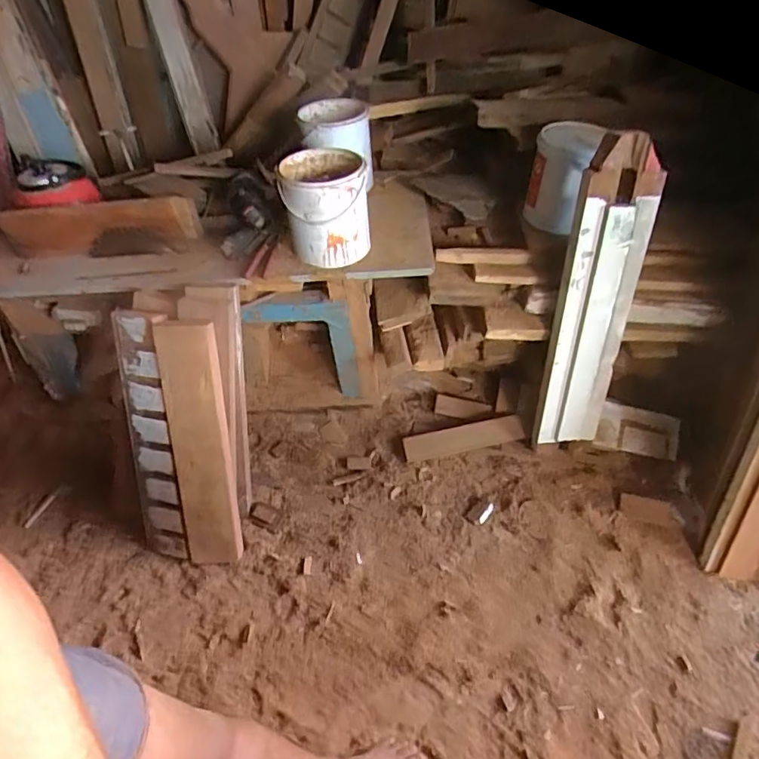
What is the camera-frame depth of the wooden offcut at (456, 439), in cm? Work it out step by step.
Edge pixels: (404, 452), (522, 426)
True size across the view: about 33.2 cm
Apparent size = sqrt((522 - 404)^2 + (452 - 426)^2) = 121 px
Focal length: about 540 px
Depth = focal length * true size / apparent size = 540 * 33.2 / 121 = 148.2 cm
